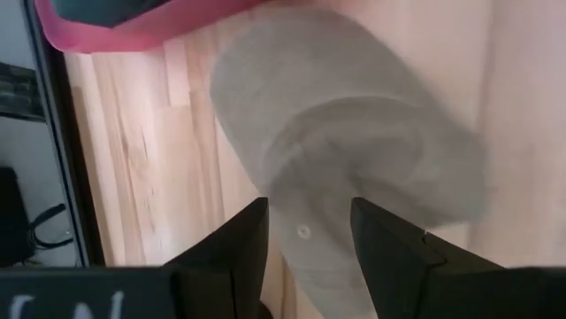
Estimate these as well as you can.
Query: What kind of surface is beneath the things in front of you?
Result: They are on a light brown wooden surface.
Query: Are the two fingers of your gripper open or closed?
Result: Open
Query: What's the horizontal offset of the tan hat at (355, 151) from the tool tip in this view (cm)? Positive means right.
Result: 3.2
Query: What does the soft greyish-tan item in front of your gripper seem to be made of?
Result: Fabric
